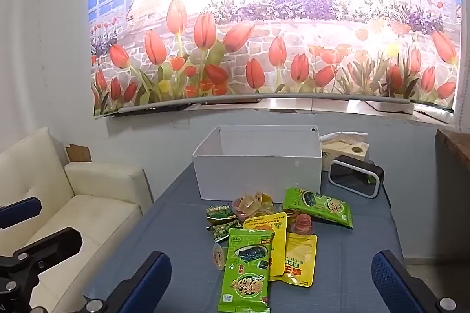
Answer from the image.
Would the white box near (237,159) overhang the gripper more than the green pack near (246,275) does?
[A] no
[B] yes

B

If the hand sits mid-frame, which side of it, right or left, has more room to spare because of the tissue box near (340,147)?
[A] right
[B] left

B

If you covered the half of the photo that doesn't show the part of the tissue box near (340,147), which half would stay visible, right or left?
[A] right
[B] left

A

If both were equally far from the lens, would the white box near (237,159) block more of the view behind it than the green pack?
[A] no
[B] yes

B

